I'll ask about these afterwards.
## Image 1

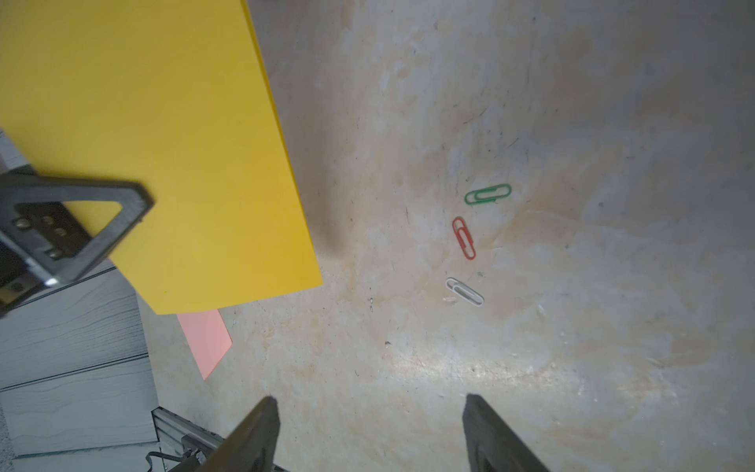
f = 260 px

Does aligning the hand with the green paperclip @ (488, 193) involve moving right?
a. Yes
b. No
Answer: a
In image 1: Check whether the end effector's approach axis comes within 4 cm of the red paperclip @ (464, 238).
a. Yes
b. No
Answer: b
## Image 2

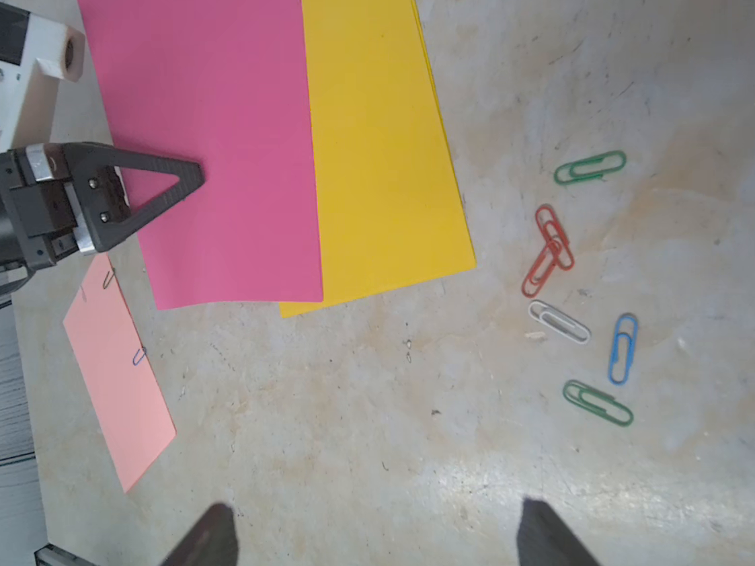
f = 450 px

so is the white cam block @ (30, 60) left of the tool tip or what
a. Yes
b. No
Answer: a
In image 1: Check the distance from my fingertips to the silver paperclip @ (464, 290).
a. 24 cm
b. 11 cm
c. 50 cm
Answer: b
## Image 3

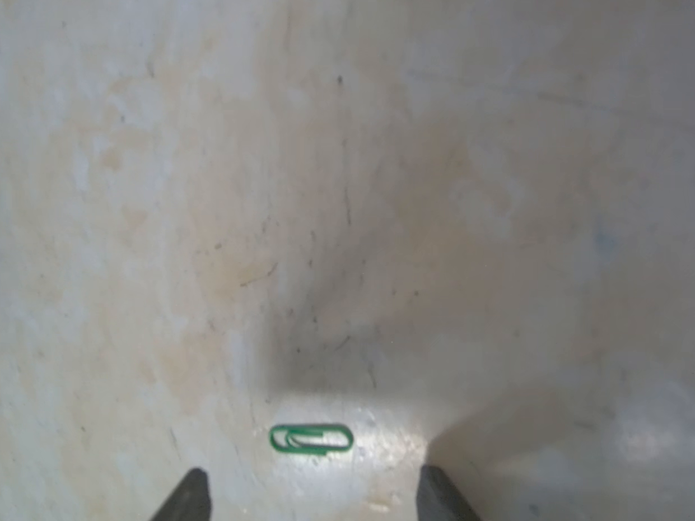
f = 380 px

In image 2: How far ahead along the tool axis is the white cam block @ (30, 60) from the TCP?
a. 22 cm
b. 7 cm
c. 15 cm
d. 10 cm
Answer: a
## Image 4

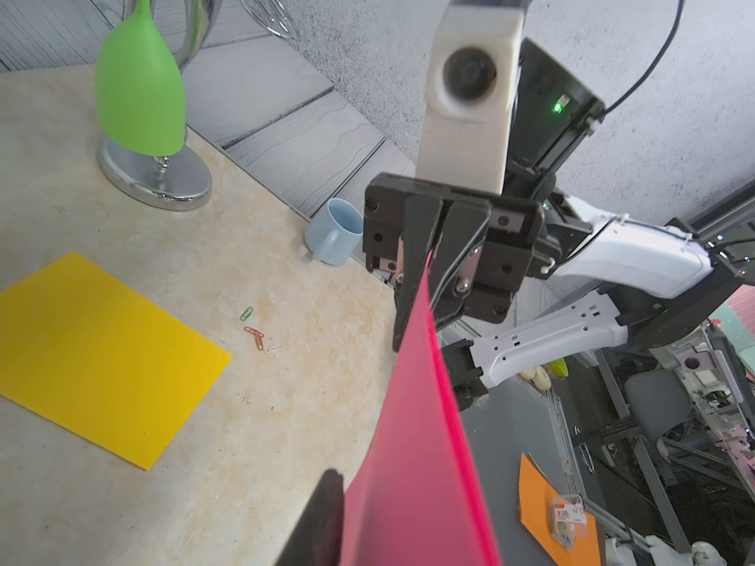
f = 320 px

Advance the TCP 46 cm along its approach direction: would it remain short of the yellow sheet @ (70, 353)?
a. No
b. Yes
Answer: a
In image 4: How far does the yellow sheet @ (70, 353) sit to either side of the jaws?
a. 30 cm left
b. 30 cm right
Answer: a
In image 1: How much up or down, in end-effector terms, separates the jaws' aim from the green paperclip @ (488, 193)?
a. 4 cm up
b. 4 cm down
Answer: a
